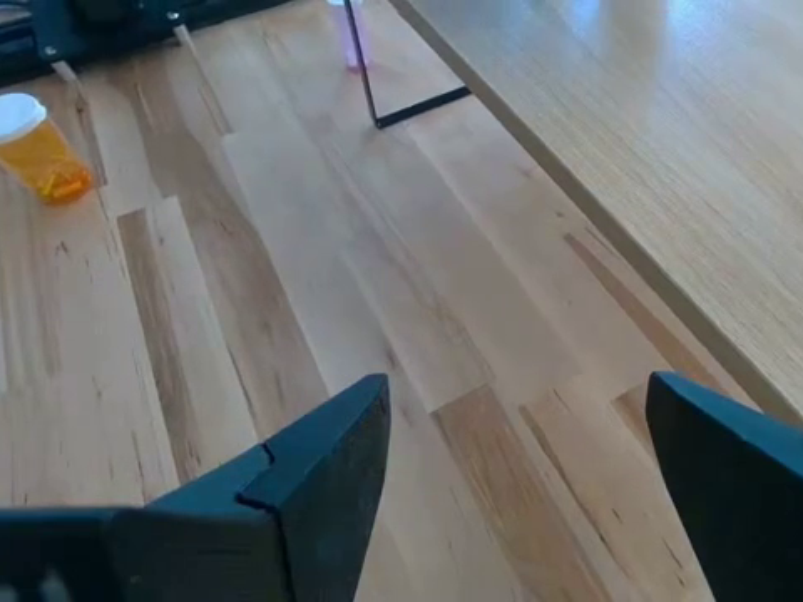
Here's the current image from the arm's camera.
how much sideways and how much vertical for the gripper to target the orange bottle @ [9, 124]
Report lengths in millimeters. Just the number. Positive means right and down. [-320, -42]
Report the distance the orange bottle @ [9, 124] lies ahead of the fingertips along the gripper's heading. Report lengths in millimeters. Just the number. 275
